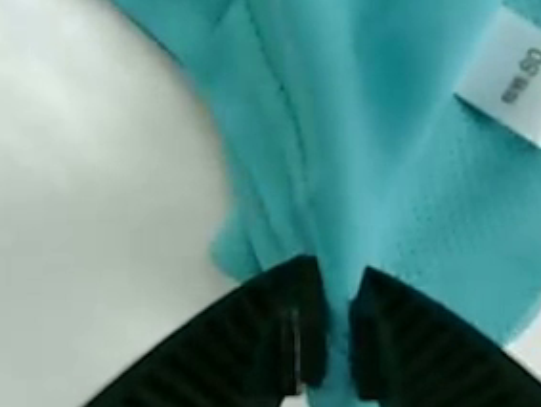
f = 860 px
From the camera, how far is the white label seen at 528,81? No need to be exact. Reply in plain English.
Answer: In camera coordinates, the white label seen at 528,81 has a depth of 138 mm.
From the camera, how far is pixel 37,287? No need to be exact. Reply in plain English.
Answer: In camera coordinates, pixel 37,287 has a depth of 173 mm.
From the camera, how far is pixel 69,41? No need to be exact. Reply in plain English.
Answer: In camera coordinates, pixel 69,41 has a depth of 149 mm.
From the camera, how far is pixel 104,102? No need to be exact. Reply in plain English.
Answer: In camera coordinates, pixel 104,102 has a depth of 154 mm.
